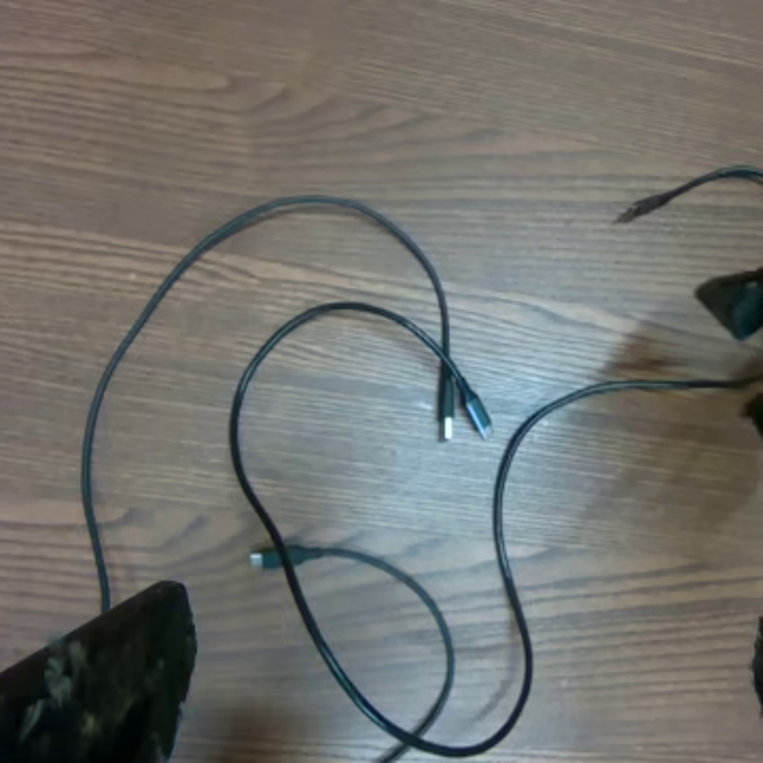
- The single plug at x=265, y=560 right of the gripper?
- no
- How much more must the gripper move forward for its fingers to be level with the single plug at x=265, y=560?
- Roughly 24.4 centimetres ahead of the tips.
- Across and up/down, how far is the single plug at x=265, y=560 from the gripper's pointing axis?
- You'd move 13.0 centimetres left and 19.8 centimetres down.
